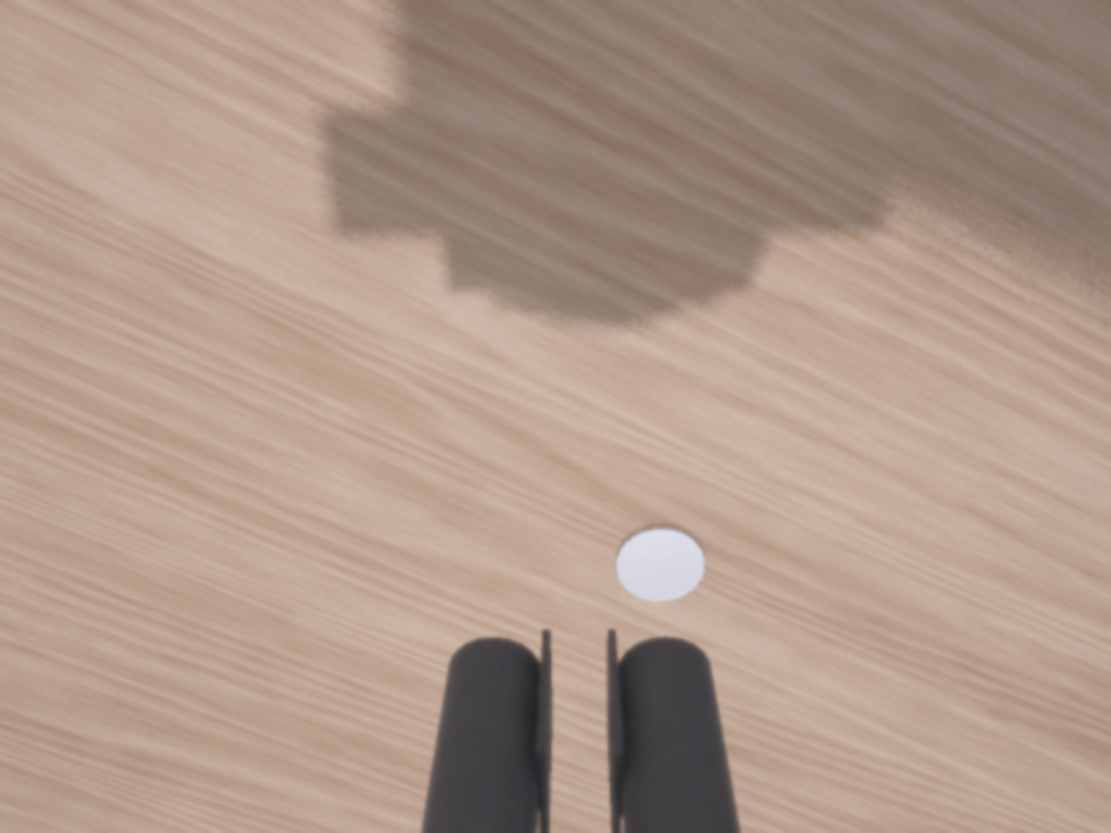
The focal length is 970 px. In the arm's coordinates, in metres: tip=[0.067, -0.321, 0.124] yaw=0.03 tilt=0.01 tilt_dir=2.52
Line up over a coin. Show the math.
Coin: at (660, 563)
Going straight down, the gripper lands at: (581, 353)
Error right in the picture ~ 0.018 m
Error up in the picture ~ -0.054 m
Picture right, in the arm's axes = (cos(yaw), sin(yaw)) = (cos(0.03), sin(0.03)) = (1.000, 0.030)
Picture up, in the arm's axes = (-sin(yaw), cos(yaw)) = (-0.030, 1.000)
Move = error right * picture right + error up * picture up = 0.018 * (1.000, 0.030) + (-0.054) * (-0.030, 1.000) = (0.020, -0.053) m
New position = tip + move = (0.067, -0.321) + (0.020, -0.053) = (0.087, -0.374) m
Distance to move = sqrt(0.020**2 + (-0.053)**2) = 0.057 m
Lined up before the move (within 0.02 m)? 0.057 >= 0.02, so no
